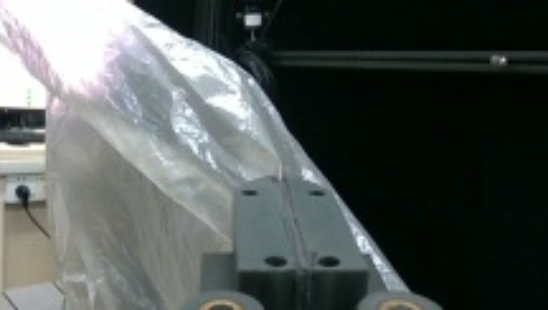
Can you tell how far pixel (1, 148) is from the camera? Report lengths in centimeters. 158.2 centimeters
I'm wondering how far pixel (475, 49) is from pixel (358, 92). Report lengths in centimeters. 27.1 centimeters
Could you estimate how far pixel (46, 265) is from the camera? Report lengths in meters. 1.647 meters
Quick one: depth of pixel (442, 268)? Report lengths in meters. 1.148 meters
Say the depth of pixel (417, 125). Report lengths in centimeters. 117.7 centimeters
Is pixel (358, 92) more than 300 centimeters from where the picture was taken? no
